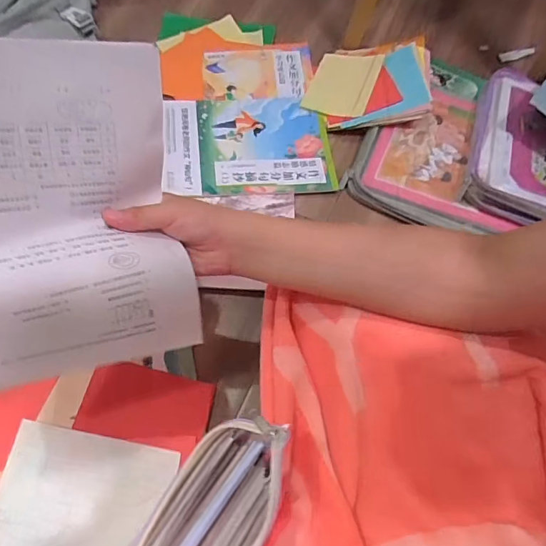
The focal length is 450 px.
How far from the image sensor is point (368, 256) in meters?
0.388

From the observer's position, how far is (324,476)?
15.42 inches

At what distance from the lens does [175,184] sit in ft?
2.038

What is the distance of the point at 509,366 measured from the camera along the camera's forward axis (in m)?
0.389

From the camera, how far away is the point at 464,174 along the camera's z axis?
665 mm

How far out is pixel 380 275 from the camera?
1.277 ft

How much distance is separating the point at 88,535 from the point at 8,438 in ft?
0.456

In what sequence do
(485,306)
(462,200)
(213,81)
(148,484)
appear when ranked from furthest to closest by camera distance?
(213,81) > (462,200) > (148,484) > (485,306)

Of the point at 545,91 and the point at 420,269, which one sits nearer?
the point at 420,269

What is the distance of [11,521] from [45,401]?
4.77 inches

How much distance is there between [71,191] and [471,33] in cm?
82.7

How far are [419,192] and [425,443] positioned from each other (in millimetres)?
378

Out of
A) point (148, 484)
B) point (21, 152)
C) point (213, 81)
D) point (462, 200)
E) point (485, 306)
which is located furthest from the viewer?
point (213, 81)

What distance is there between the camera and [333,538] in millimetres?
363

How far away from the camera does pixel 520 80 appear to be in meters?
0.738

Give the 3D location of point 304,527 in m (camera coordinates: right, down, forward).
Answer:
(0.024, 0.214, 0.372)

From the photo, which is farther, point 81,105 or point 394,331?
point 394,331

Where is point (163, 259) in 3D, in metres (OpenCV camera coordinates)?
(-0.093, -0.010, 0.362)

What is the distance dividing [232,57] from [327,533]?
0.714 m

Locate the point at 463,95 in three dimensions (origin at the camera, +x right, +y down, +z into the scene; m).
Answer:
(0.297, -0.283, 0.777)

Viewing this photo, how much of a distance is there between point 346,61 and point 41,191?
0.598 m

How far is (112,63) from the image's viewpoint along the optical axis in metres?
0.329

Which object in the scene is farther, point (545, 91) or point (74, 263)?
point (545, 91)
